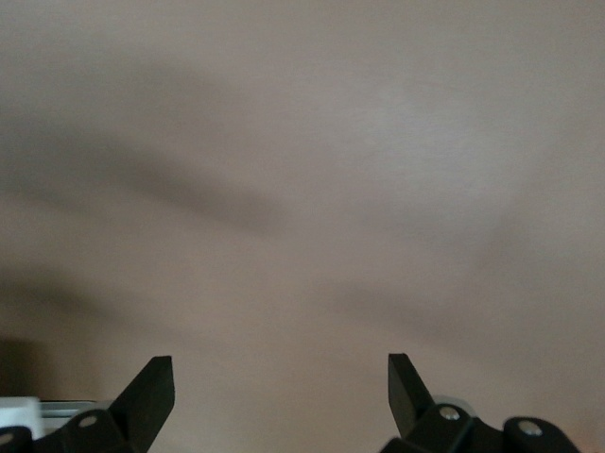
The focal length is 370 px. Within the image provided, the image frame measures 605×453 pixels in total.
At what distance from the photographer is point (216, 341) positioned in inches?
15.05

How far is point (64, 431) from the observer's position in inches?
3.92

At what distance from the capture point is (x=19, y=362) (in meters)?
0.365

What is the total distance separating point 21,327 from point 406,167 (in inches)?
15.87

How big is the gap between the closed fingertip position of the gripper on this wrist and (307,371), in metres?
0.263

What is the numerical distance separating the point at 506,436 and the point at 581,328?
43.7cm

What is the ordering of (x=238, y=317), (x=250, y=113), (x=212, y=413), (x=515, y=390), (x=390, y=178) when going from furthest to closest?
(x=515, y=390), (x=212, y=413), (x=238, y=317), (x=390, y=178), (x=250, y=113)

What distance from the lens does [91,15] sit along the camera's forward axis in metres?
0.278

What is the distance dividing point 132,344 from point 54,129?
0.217 m

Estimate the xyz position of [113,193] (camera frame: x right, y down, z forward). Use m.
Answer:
(-0.169, -0.030, 0.323)

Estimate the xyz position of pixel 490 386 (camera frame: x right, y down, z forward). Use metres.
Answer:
(0.226, 0.194, 0.442)

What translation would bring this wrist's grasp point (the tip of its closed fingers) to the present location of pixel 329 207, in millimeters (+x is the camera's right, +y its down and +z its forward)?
(34, -80, 185)

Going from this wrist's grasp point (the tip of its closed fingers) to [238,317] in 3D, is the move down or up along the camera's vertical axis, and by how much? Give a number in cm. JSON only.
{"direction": "down", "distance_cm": 3.3}

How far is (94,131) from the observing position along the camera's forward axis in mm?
305

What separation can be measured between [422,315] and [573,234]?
18.2cm

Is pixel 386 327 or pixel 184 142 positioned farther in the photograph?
pixel 386 327

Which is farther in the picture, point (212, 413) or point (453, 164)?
point (212, 413)

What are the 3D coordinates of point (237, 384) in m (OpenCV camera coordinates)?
(-0.074, 0.173, 0.403)

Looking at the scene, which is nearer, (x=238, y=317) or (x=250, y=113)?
(x=250, y=113)

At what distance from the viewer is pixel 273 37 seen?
29.6 centimetres

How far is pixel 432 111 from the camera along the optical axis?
32.9cm

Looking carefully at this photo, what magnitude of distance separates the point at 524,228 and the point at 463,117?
0.139 metres

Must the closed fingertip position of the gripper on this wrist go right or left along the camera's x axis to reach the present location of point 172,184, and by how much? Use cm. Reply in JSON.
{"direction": "left", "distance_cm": 10.7}

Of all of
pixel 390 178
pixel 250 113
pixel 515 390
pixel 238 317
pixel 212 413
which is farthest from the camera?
pixel 515 390

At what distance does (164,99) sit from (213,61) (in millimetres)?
51

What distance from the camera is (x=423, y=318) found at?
400mm

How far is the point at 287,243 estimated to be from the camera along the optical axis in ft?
1.169
